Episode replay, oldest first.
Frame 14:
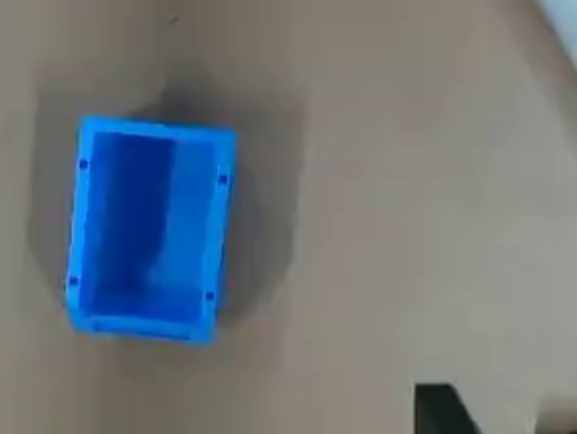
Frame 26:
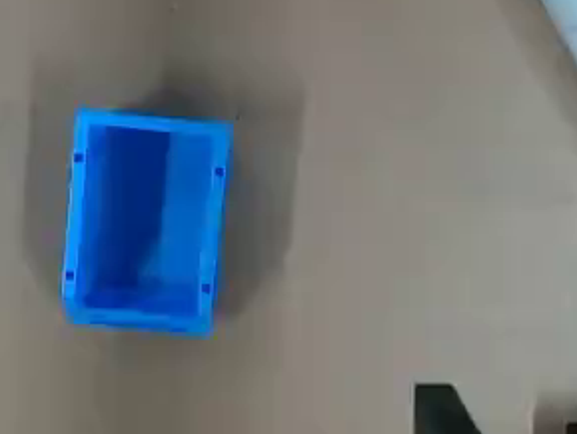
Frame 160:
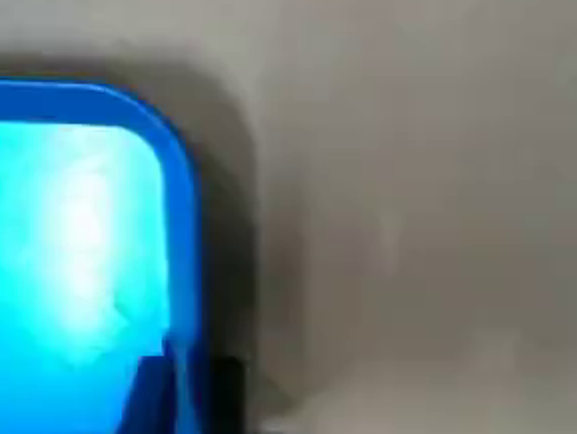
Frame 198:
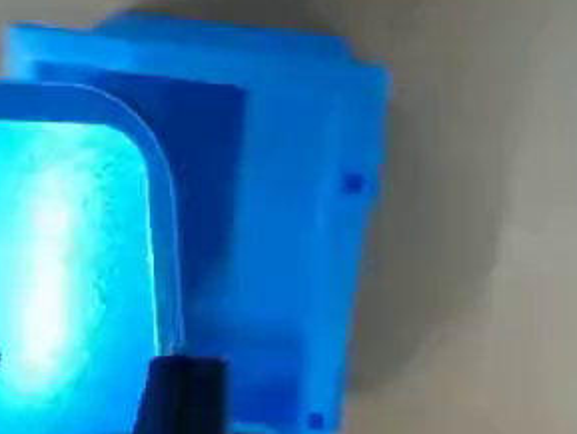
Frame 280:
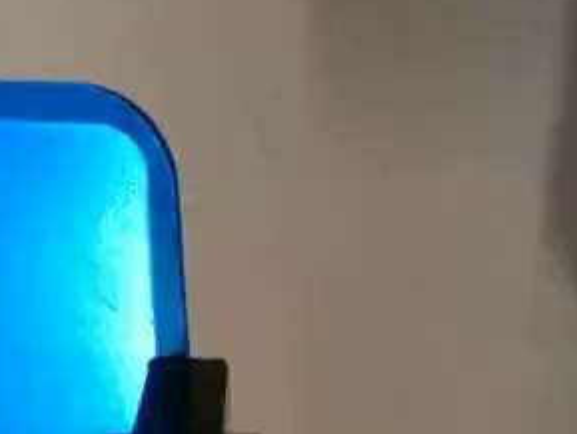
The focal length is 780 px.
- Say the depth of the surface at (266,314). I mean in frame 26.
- 66.9 cm
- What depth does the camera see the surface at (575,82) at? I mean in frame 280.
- 34.7 cm
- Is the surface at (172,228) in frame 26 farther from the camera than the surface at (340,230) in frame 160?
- yes
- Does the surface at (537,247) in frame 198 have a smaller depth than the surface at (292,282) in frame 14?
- yes
